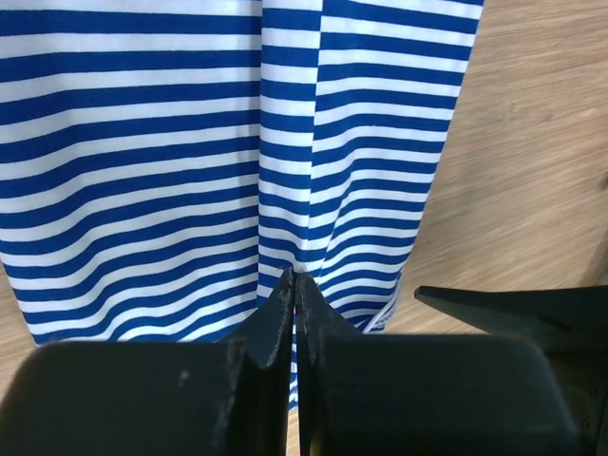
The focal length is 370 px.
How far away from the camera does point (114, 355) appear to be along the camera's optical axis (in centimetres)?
3.2

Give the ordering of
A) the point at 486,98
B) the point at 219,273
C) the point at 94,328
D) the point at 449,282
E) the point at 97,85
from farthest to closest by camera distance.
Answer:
the point at 449,282 → the point at 486,98 → the point at 219,273 → the point at 94,328 → the point at 97,85

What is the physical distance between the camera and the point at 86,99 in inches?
4.27

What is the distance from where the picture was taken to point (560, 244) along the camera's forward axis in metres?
0.306

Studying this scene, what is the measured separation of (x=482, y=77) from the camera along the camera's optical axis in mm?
175

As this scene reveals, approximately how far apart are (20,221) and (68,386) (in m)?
0.103

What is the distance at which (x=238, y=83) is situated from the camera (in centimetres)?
12.4

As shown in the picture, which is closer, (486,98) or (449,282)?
(486,98)

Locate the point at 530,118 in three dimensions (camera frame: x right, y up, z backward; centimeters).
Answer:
(12.6, 6.3, -20.6)

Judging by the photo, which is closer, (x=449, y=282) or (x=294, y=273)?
(x=294, y=273)

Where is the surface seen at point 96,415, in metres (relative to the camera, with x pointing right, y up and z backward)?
(-0.016, -0.015, -0.029)

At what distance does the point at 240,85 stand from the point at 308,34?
29mm

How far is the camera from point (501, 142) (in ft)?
0.676

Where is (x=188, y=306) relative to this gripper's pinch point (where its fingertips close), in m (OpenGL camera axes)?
(-0.047, -0.015, -0.011)

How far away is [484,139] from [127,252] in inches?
7.13

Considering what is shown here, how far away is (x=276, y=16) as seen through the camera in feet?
0.354

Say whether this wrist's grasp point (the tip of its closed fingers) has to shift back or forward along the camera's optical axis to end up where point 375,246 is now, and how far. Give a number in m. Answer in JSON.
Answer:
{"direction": "forward", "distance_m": 0.036}

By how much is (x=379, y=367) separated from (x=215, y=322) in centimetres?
15.2

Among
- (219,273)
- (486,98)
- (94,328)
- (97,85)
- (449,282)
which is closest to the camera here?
(97,85)

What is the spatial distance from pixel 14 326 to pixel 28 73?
9.3 cm

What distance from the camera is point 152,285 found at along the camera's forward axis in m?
0.147

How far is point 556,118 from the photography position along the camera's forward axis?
0.217m

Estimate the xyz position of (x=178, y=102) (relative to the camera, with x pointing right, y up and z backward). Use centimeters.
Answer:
(-4.1, 4.1, -11.9)

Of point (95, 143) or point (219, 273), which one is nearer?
point (95, 143)

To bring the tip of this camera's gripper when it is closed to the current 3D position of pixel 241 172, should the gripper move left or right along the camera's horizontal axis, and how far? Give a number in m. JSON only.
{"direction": "left", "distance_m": 0.021}

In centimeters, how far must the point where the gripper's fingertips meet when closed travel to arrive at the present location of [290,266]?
0.5

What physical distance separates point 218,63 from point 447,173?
0.439ft
